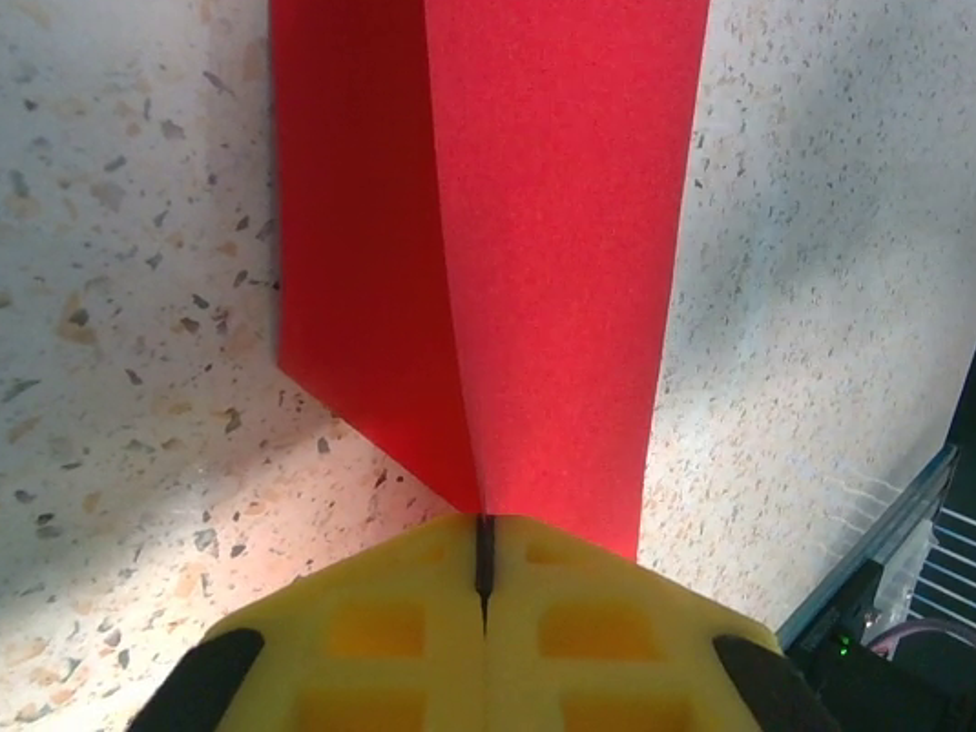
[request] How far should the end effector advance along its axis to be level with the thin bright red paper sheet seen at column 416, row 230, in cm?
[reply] About 1.3cm
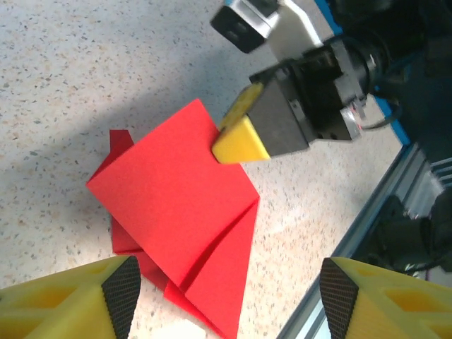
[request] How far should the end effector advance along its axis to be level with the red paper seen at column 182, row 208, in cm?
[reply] About 9.1cm
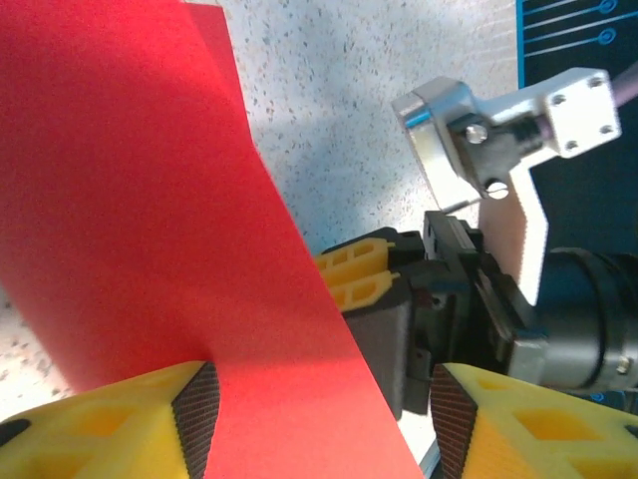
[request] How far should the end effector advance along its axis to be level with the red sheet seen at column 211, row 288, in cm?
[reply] About 0.7cm
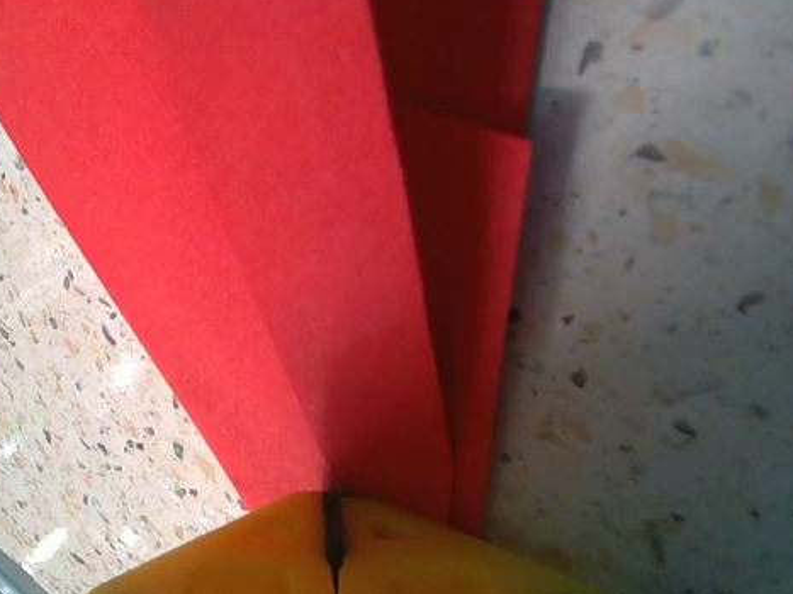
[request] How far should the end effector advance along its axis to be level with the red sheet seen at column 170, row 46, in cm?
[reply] About 0.9cm
